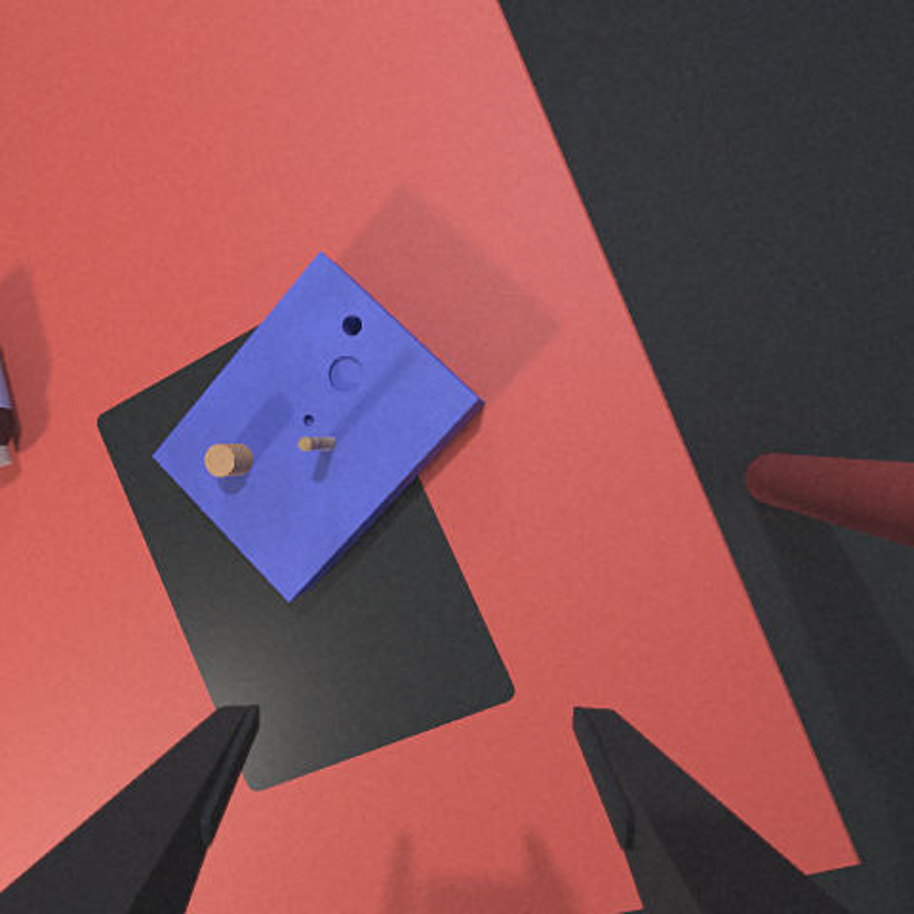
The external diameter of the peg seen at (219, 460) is 2.2 cm.
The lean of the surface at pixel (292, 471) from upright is 90°.
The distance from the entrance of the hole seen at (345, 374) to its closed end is 0.5 cm.
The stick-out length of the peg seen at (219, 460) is 2.6 cm.
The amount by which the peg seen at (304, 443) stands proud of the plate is 4.2 cm.
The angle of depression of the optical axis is 81°.
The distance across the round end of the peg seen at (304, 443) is 0.9 cm.
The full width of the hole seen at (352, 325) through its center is 1.4 cm.
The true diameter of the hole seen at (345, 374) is 2.5 cm.
